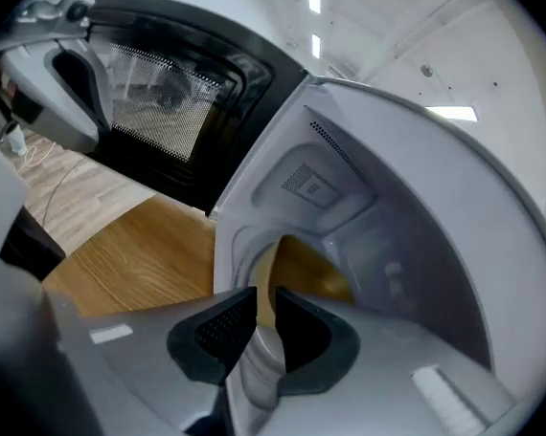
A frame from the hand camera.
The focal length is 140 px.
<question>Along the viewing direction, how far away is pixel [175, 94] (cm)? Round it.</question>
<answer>11 centimeters or so.</answer>
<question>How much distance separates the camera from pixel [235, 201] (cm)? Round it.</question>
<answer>20 centimeters from the camera.</answer>
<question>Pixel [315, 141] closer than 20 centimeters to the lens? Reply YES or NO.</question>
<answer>YES</answer>
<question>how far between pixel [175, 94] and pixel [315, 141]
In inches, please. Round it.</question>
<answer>Roughly 7 inches in a straight line.</answer>
